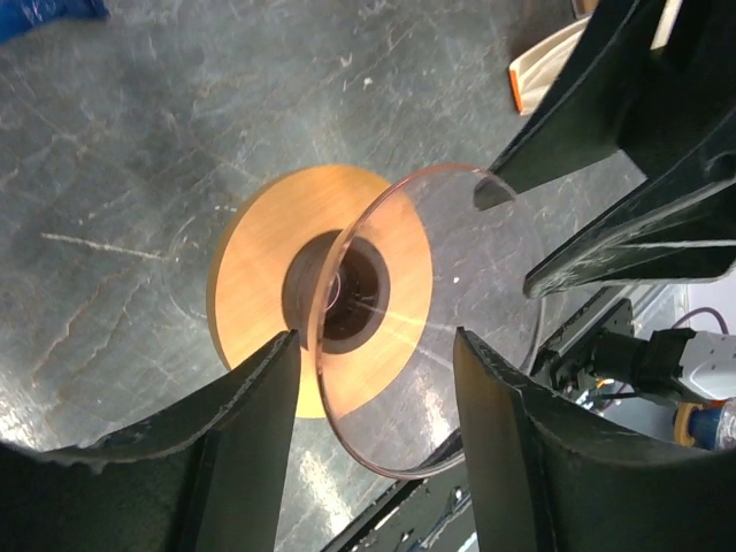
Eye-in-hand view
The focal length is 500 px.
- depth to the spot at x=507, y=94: 507mm
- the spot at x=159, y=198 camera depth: 319mm
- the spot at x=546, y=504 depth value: 64mm
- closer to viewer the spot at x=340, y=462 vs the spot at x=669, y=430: the spot at x=340, y=462
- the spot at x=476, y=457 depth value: 108mm
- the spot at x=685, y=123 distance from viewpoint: 190mm
